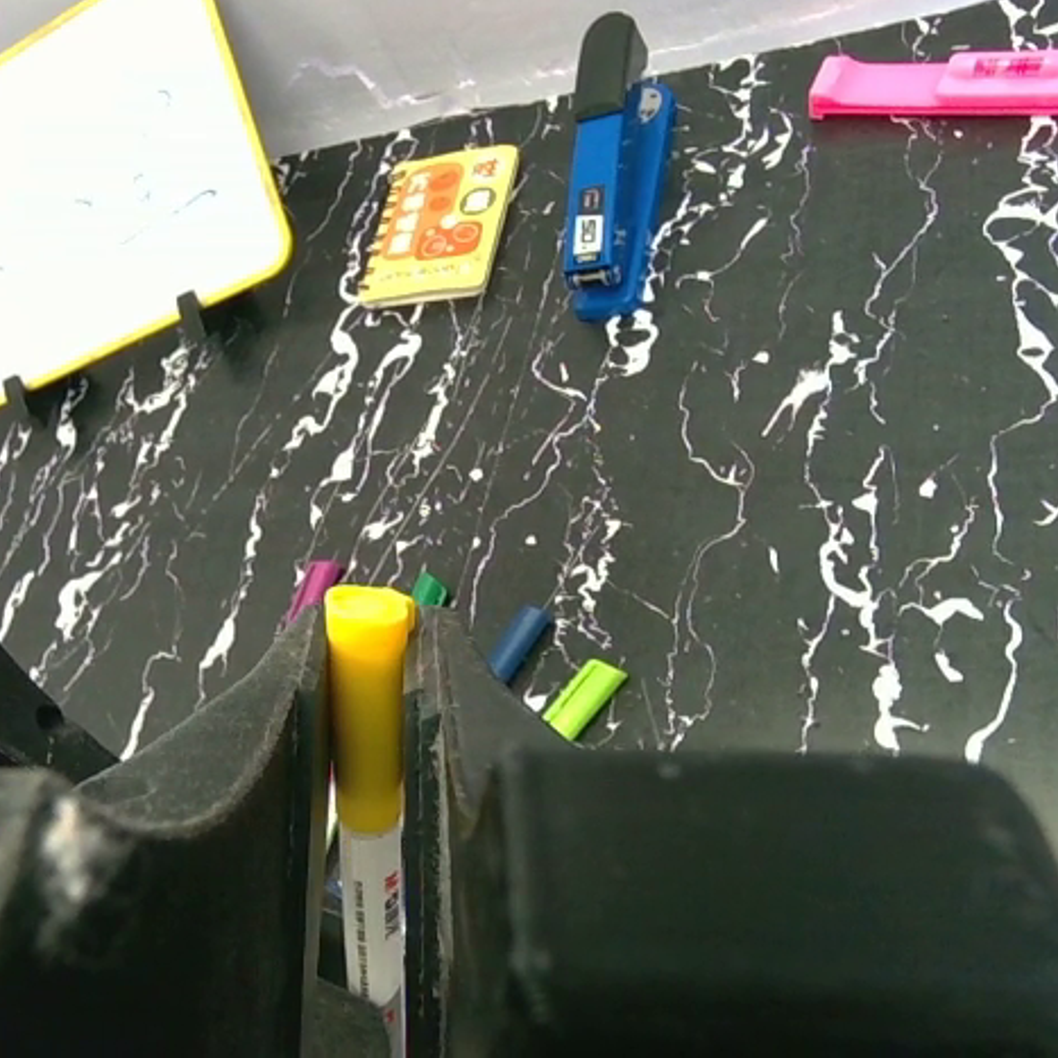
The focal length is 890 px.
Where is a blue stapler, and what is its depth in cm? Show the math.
Position in the image: (621, 112)
Endpoints: (610, 315), (629, 19)
Apparent size = sqrt((629 - 610)**2 + (315 - 19)**2) = 297 px
Actual size ~ 14.6 cm
Distance from the camera = focal length * actual size / apparent size = 890 * 14.6 / 297 = 43.8 cm
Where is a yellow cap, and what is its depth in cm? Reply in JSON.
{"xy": [365, 617], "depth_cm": 12.3}
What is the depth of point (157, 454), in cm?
54.6
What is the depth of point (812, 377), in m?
0.36
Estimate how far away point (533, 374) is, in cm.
43.4
